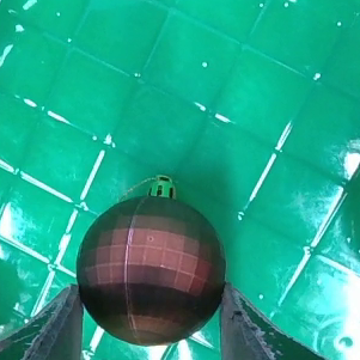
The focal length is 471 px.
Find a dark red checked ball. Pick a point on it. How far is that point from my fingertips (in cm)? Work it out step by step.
Where the fingertips would meet: pixel (154, 298), depth ≈ 14.9 cm
Dark red checked ball: pixel (151, 269), depth ≈ 12.9 cm
Ahead = object depth − fingertip depth = 12.9 − 14.9 = -2.0 cm
Right of the fingertips ≈ 0.0 cm
Down from the fingertips ≈ -1.1 cm
Distance = √(ahead² + right² + down²) = √((-2.0)² + 0.0² + (-1.1)²) = 2.3 cm
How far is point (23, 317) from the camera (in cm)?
18.7
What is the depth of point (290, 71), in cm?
15.7
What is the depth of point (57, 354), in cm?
9.2
